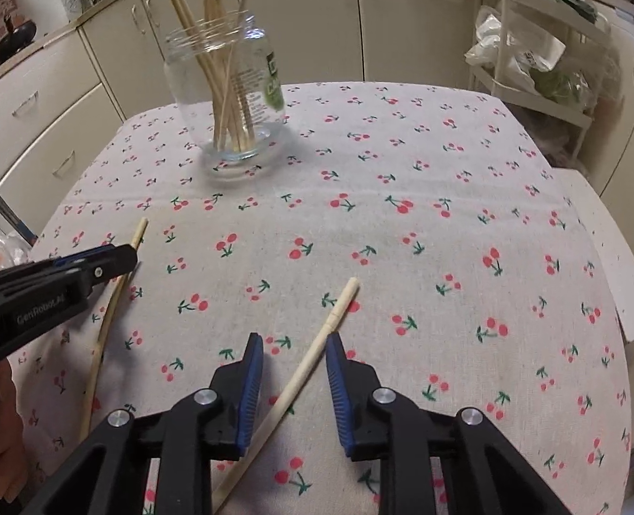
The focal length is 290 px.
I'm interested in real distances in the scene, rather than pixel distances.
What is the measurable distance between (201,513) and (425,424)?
2.21 inches

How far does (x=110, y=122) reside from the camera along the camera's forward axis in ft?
3.25

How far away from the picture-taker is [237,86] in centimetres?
16.8

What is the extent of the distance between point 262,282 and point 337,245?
0.150 feet

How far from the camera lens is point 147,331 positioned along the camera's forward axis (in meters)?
0.14

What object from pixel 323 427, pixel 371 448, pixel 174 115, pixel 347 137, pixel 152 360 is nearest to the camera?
pixel 371 448

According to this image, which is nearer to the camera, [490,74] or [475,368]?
[475,368]

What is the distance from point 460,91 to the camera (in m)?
0.26

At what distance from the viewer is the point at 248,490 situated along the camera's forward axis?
8.9cm

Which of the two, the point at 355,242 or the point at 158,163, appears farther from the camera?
the point at 158,163

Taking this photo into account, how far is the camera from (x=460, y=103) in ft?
0.80

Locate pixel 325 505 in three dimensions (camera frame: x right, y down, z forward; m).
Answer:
(0.006, 0.098, 0.083)

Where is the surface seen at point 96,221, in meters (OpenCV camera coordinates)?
(-0.193, -0.035, 0.200)

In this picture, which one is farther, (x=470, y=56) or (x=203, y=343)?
(x=470, y=56)

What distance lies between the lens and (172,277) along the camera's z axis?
0.16 metres

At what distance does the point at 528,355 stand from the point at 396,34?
0.90 m

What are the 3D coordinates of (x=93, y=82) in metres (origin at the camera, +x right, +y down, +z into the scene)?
(-0.969, -0.813, 0.822)

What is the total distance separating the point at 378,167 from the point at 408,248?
7.2cm

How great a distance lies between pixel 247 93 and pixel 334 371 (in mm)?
181

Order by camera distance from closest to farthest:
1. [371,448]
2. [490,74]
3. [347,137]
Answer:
[371,448] < [347,137] < [490,74]

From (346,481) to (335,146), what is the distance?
0.21m

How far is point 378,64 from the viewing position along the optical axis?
75.4cm

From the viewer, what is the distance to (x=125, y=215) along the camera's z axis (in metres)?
0.20
